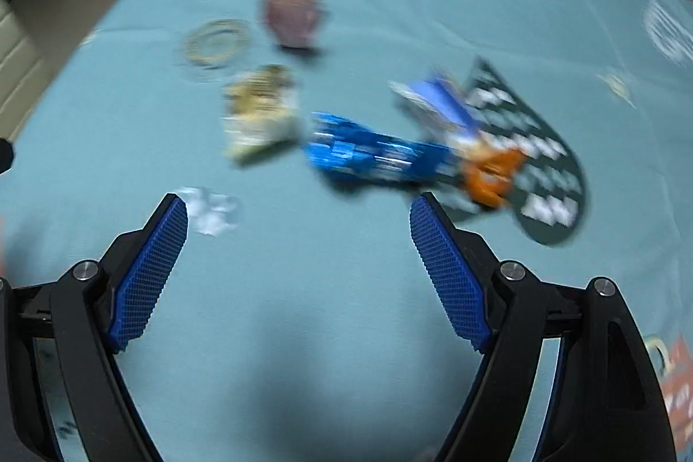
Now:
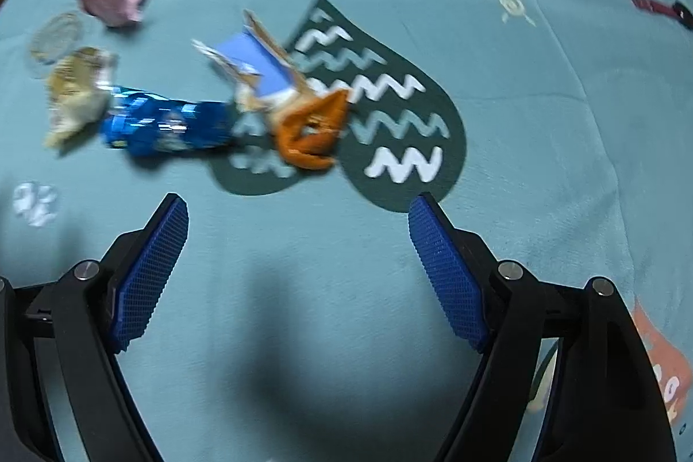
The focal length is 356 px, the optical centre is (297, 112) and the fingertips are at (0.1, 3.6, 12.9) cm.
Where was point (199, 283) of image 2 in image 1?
[392, 298]
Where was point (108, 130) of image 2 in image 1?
[326, 154]
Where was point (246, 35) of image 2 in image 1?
[433, 85]
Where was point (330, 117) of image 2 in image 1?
[503, 167]
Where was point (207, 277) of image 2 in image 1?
[401, 294]
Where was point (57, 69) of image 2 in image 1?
[249, 81]
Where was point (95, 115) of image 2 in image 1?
[288, 134]
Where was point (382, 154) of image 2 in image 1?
[534, 199]
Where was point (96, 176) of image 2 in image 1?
[285, 192]
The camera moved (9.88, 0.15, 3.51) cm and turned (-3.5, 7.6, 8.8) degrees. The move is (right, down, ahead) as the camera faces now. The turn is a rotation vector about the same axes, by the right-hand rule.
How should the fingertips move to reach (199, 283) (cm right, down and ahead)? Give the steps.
Match in image 1: (392, 298)
Lens distortion: too large to triangulate
Estimated depth ≈ 16.2 cm
Right of the camera ≈ -5.0 cm
Down from the camera ≈ 8.8 cm
Offset = (right, down, depth) − fingertips = (-5.0, 8.8, 16.2) − (0.1, 3.6, 12.9) = (-5.1, 5.2, 3.3) cm
Between the fingers? no
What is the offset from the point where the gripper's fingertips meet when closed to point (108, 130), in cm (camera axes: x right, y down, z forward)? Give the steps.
Match in image 1: (326, 154)
Lens distortion: too large to triangulate
Estimated depth ≈ 18.0 cm
Right of the camera ≈ -10.6 cm
Down from the camera ≈ 1.0 cm
Offset = (right, down, depth) − fingertips = (-10.6, 1.0, 18.0) − (0.1, 3.6, 12.9) = (-10.7, -2.6, 5.1) cm
Between the fingers? no
